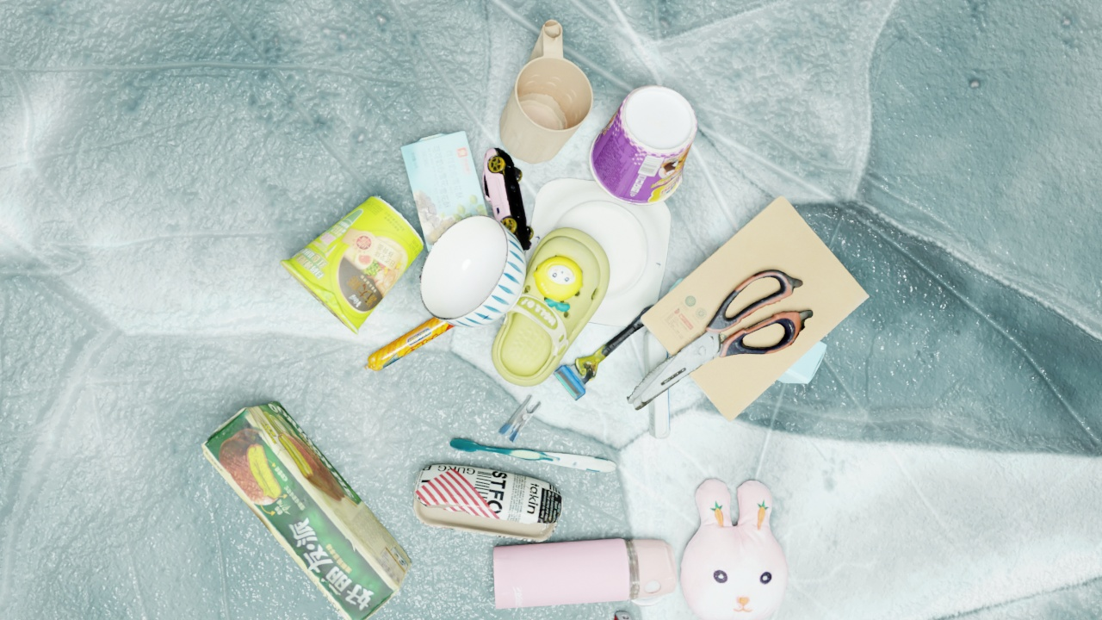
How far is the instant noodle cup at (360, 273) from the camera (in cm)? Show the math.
Endpoints: (398, 212), (316, 299)
True size: about 12.8 cm
Apparent size = sqrt((398 - 316)^2 + (299 - 212)^2) = 120 px
Focal length: about 790 px
Depth = focal length * true size / apparent size = 790 * 12.8 / 120 = 84.3 cm
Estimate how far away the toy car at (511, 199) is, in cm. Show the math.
Endpoints: (504, 151), (523, 249)
True size: about 11.2 cm
Apparent size = sqrt((523 - 504)^2 + (249 - 151)^2) = 100 px
Depth = focal length * true size / apparent size = 790 * 11.2 / 100 = 88.5 cm
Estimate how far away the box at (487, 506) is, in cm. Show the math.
Endpoints: (415, 489), (561, 511)
True size: about 16.4 cm
Apparent size = sqrt((561 - 415)^2 + (511 - 489)^2) = 148 px
Depth = focal length * true size / apparent size = 790 * 16.4 / 148 = 87.5 cm
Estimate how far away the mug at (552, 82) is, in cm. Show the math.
Endpoints: (562, 26), (502, 143)
True size: about 14.4 cm
Apparent size = sqrt((562 - 502)^2 + (143 - 26)^2) = 131 px
Depth = focal length * true size / apparent size = 790 * 14.4 / 131 = 86.8 cm
